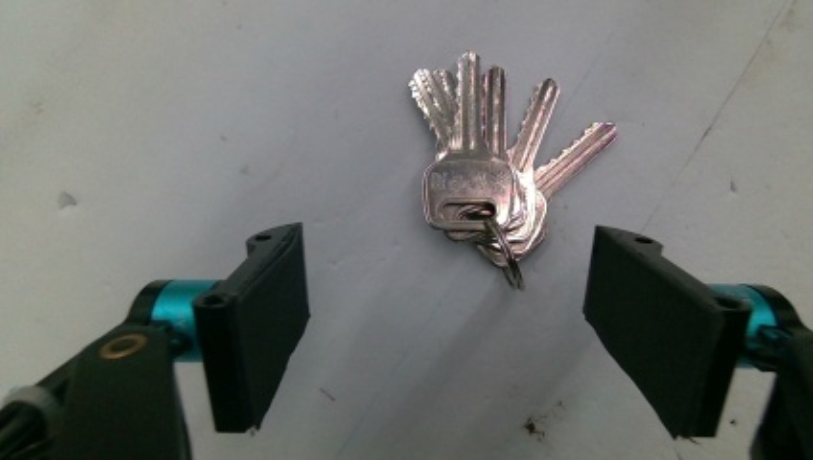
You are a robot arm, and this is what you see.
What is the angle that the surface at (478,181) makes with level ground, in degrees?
10
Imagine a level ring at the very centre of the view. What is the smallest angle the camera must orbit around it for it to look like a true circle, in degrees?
7
